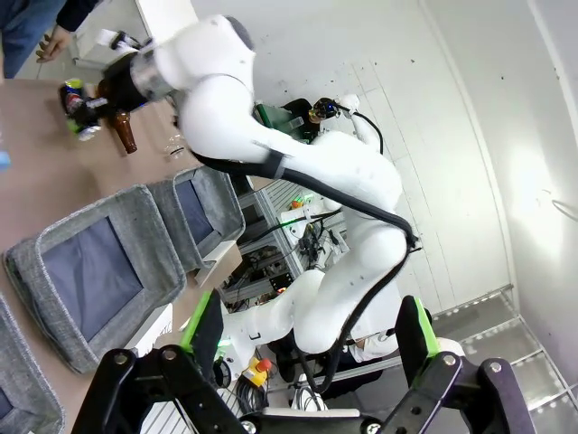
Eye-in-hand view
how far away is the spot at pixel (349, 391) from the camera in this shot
The spot at pixel (349, 391) sits about 2600 mm away.
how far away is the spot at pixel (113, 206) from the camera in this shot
The spot at pixel (113, 206) sits about 565 mm away.
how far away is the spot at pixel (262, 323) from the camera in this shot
The spot at pixel (262, 323) sits about 883 mm away.
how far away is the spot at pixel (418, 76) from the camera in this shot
The spot at pixel (418, 76) sits about 2601 mm away.
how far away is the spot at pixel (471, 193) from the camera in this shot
The spot at pixel (471, 193) sits about 2743 mm away.
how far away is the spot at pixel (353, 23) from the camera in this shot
The spot at pixel (353, 23) sits about 2567 mm away.
